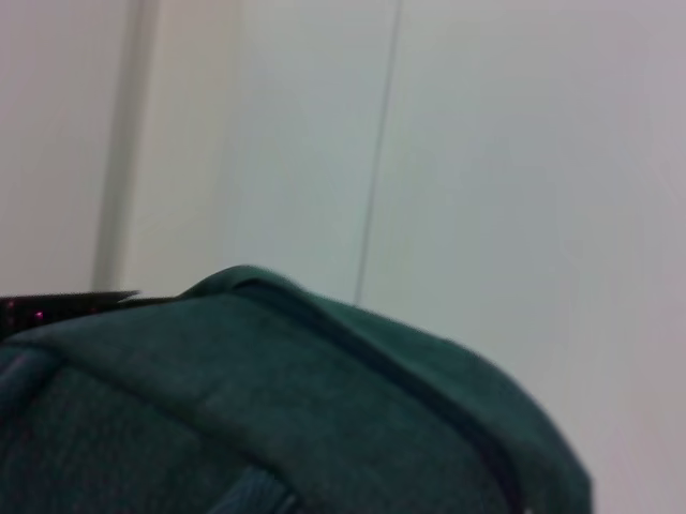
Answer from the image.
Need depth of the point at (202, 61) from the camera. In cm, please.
102.1 centimeters.
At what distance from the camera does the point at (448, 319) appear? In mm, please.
597 millimeters.
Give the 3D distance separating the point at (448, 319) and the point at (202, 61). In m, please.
0.646 meters.
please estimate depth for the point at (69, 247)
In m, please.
1.222 meters.
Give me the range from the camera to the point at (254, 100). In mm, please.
891 millimeters.
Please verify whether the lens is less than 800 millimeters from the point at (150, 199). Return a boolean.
False
